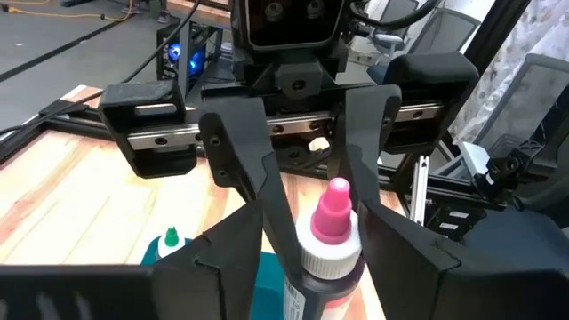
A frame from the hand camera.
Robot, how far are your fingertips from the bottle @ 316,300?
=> 0.035 meters from the fingertips.
